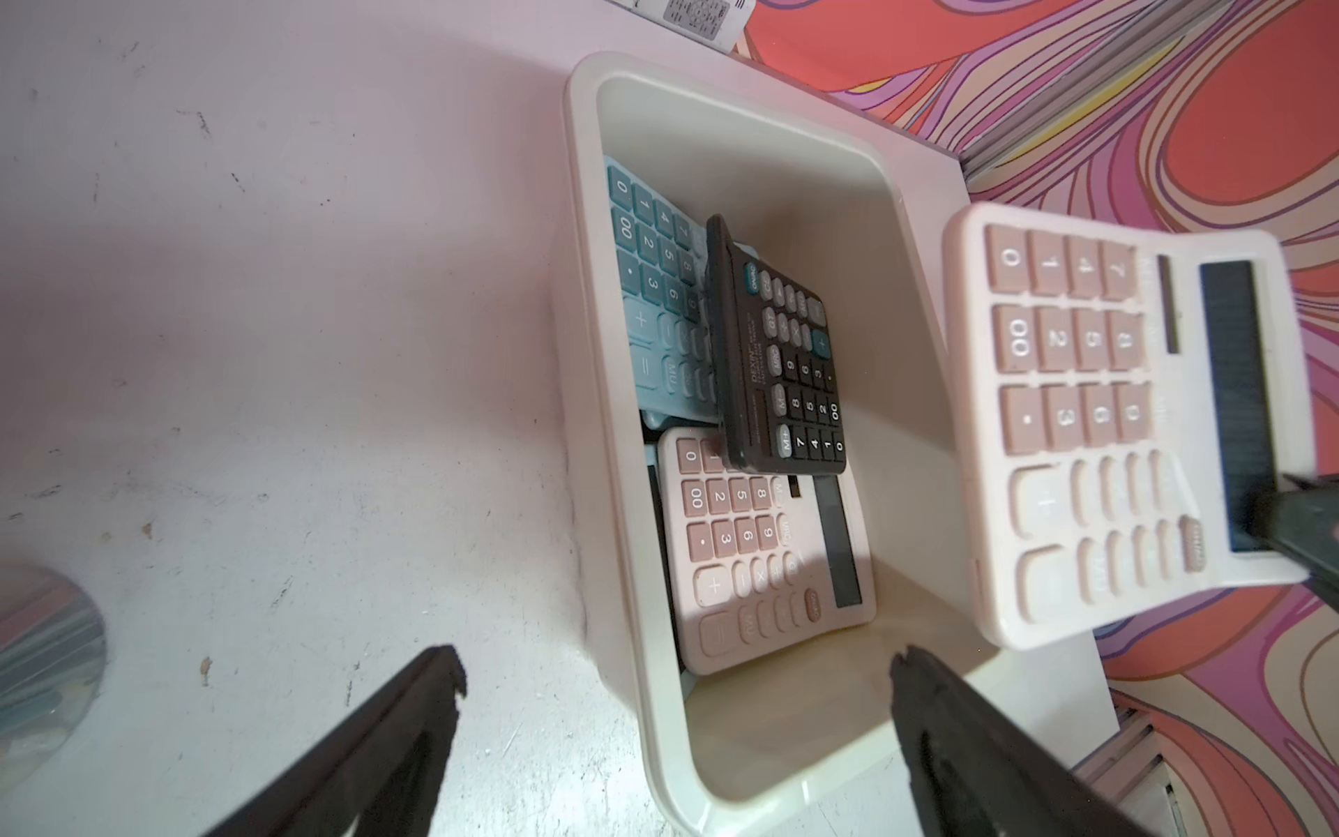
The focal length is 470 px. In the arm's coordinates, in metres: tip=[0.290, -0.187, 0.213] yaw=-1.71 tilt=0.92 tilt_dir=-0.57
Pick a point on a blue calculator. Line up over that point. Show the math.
Blue calculator: pixel (662, 242)
Going straight down, the gripper lands at: (499, 622)
Offset right in the picture ≈ 0.045 m
Offset up in the picture ≈ 0.179 m
Picture right, in the arm's axes = (cos(yaw), sin(yaw)) = (cos(-1.71), sin(-1.71)) = (-0.139, -0.990)
Picture up, in the arm's axes = (-sin(yaw), cos(yaw)) = (0.990, -0.139)
Move = offset right * picture right + offset up * picture up = 0.045 * (-0.139, -0.990) + 0.179 * (0.990, -0.139) = (0.171, -0.069) m
Target = tip + move = (0.290, -0.187) + (0.171, -0.069) = (0.461, -0.256) m
Length of the move = sqrt(0.171^2 + (-0.069)^2) = 0.184 m
Lined up already (within 0.02 m)? 0.184 >= 0.02, so no
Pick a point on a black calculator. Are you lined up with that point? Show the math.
Black calculator: pixel (769, 318)
Going straight down, the gripper lands at: (499, 622)
Offset right in the picture ≈ 0.110 m
Offset up in the picture ≈ 0.151 m
Picture right, in the arm's axes = (cos(yaw), sin(yaw)) = (cos(-1.71), sin(-1.71)) = (-0.139, -0.990)
Picture up, in the arm's axes = (-sin(yaw), cos(yaw)) = (0.990, -0.139)
Move = offset right * picture right + offset up * picture up = 0.110 * (-0.139, -0.990) + 0.151 * (0.990, -0.139) = (0.134, -0.130) m
Target = tip + move = (0.290, -0.187) + (0.134, -0.130) = (0.424, -0.317) m
Length of the move = sqrt(0.134^2 + (-0.130)^2) = 0.187 m
Lined up (within 0.02 m)? 0.187 >= 0.02, so no
